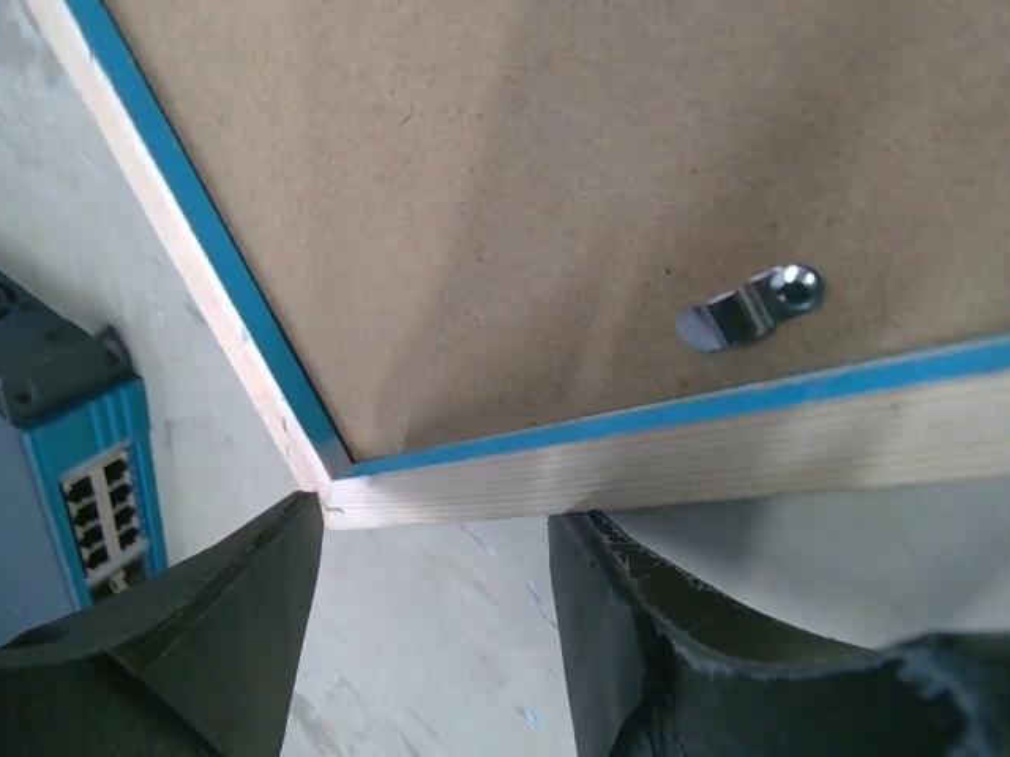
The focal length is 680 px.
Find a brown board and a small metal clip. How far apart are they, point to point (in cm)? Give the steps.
Brown board: pixel (513, 172), depth ~ 12.1 cm
Small metal clip: pixel (733, 322), depth ~ 11.0 cm
Difference across the image ~ 4.5 cm
Depth difference = 12.1 - 11.0 = 1.1 cm
Distance = sqrt(difference across the image**2 + depth difference**2) = sqrt(4.5**2 + 1.1**2) = 4.6 cm
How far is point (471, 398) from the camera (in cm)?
15.3
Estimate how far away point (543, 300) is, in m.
0.13
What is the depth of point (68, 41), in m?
0.17
